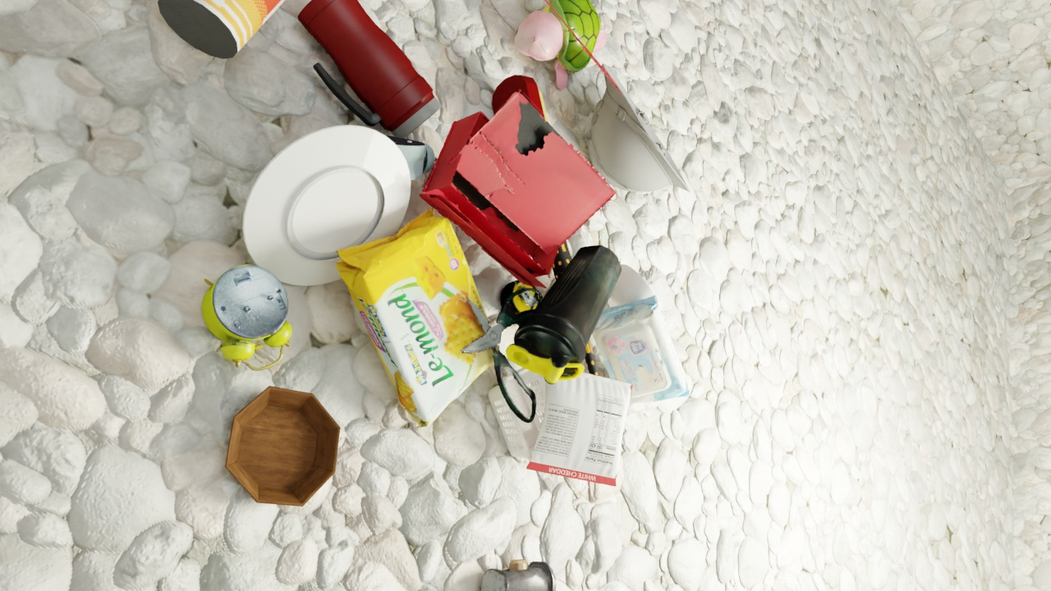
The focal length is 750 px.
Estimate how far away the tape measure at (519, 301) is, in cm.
110.8
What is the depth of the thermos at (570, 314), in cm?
102.5
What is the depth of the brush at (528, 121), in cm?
115.9
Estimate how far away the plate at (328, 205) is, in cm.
85.9
